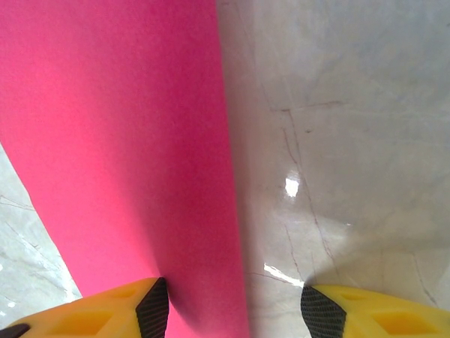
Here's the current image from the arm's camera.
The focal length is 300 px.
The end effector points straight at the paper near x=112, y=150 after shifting 3.6 centimeters to the left and 4.4 centimeters up.
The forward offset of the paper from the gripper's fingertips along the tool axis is 0.9 centimeters.
